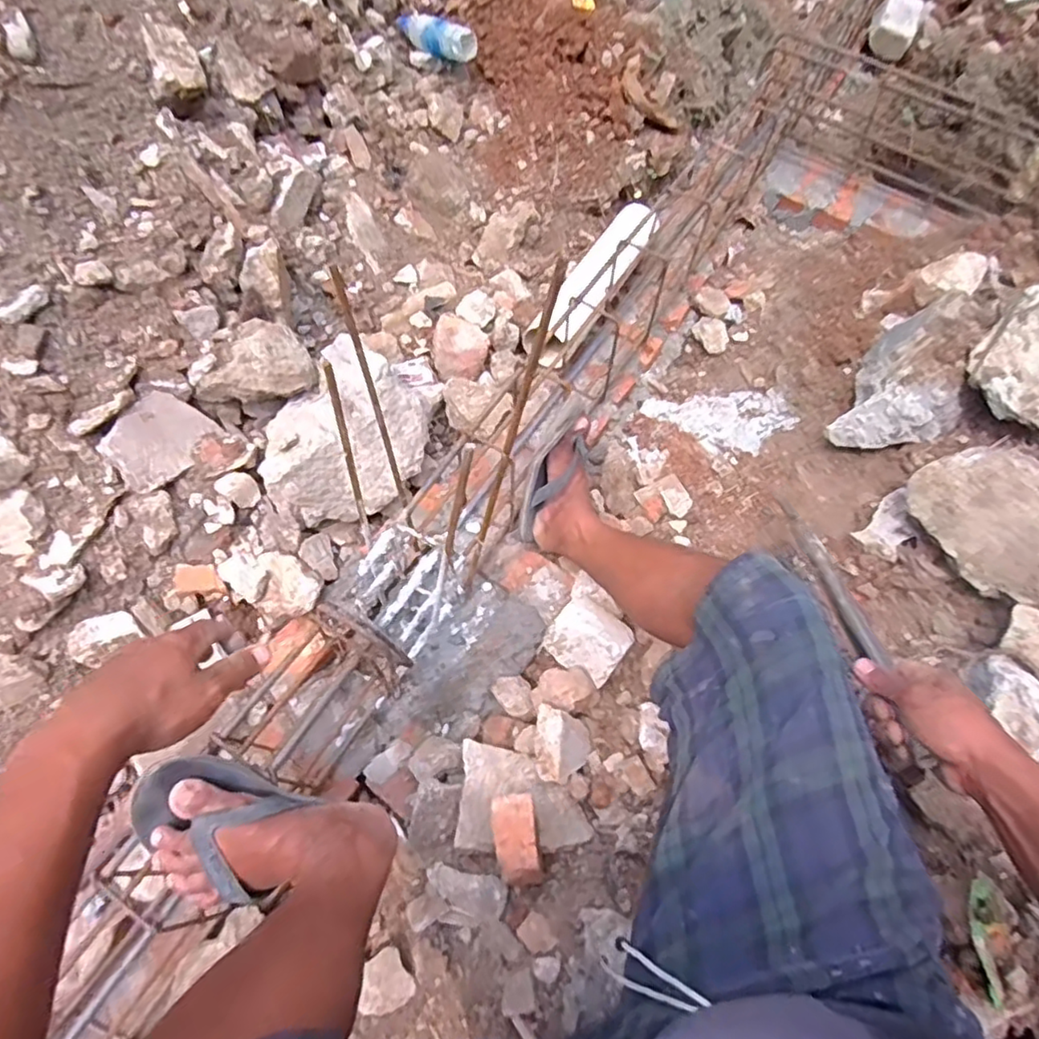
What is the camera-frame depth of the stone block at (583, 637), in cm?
86.3
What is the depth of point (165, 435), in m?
0.876
